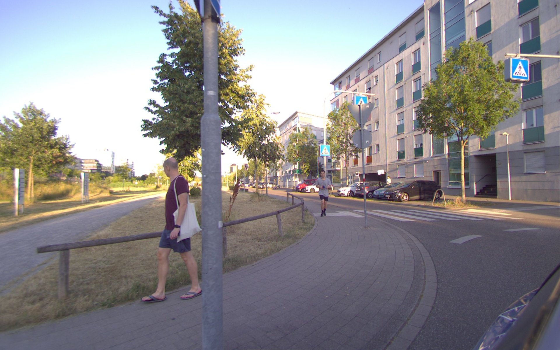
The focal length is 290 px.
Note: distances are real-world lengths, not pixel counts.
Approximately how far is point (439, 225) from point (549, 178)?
49.8 feet

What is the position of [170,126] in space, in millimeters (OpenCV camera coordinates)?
(-2628, -1090, 7189)

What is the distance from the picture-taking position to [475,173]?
76.1 feet

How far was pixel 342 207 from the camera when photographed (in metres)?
14.4

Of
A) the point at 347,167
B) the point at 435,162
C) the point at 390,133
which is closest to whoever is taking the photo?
the point at 435,162

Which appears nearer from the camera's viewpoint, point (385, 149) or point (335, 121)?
point (335, 121)

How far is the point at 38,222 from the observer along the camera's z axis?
423 inches

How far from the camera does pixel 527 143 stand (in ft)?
63.5

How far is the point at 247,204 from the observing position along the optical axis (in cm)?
1584

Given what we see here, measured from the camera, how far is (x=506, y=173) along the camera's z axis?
68.2 feet

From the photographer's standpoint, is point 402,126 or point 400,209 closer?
point 400,209

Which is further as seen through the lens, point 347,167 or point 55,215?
point 347,167

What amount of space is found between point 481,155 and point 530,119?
12.6 feet

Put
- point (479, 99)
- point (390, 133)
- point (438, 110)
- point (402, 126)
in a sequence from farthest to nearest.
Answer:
point (390, 133)
point (402, 126)
point (479, 99)
point (438, 110)

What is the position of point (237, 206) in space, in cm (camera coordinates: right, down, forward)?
(-196, 173, 1477)

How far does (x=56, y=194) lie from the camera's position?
28539mm

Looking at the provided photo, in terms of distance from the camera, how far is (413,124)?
30252 mm

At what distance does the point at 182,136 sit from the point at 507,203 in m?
18.1

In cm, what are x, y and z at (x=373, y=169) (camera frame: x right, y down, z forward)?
(1266, -24, 3777)

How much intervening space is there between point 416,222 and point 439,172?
68.4 feet

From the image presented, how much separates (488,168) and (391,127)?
12152mm

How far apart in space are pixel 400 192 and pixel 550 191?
8644 mm

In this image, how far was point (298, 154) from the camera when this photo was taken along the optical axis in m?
49.1
